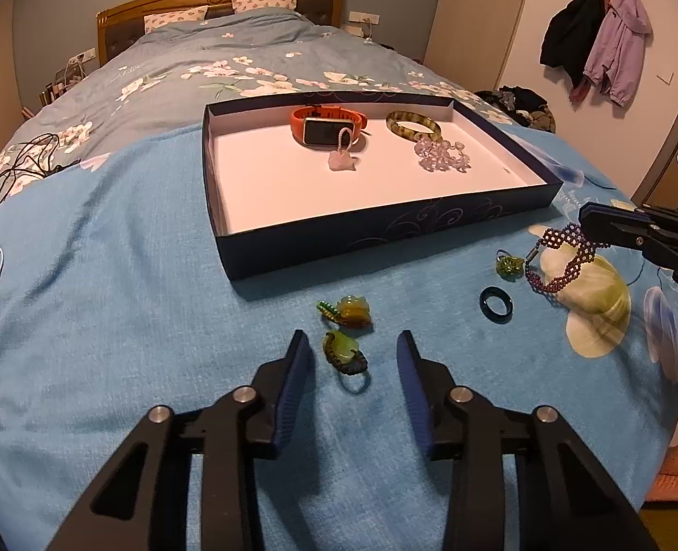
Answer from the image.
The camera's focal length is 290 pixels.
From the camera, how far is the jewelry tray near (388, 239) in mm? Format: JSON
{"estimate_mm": 173}

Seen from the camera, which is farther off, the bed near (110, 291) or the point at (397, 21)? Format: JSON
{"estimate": "point at (397, 21)"}

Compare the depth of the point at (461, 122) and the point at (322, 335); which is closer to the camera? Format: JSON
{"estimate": "point at (322, 335)"}

